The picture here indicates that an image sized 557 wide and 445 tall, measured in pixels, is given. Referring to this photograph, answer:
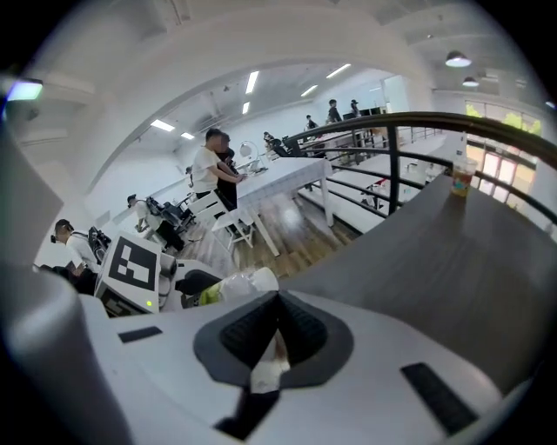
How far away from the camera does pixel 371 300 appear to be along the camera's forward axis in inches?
7.39

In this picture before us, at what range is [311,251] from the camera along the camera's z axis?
1.29 m

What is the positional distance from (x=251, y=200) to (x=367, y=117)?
1.01 m

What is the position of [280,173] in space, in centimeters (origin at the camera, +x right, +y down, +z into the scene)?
(0.8, -46.7, 111.0)

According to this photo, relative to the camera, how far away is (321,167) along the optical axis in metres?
1.07

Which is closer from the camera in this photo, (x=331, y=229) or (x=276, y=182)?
(x=276, y=182)

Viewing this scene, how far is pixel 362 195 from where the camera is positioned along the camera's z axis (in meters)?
1.55

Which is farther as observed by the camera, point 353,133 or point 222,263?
point 353,133

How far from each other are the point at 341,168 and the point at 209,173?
153.5 cm

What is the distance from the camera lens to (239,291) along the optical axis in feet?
0.53

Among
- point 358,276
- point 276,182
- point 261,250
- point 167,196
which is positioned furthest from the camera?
point 167,196

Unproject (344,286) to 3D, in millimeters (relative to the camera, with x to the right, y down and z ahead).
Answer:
(125, 116, 229)

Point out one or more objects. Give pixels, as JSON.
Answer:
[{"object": "pale scrap", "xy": [266, 373]}]

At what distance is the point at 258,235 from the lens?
74.27 inches

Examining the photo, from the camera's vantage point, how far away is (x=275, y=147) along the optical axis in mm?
2470

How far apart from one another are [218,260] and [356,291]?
6.204 feet

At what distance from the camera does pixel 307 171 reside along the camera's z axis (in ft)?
3.43

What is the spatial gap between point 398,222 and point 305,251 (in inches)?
42.03
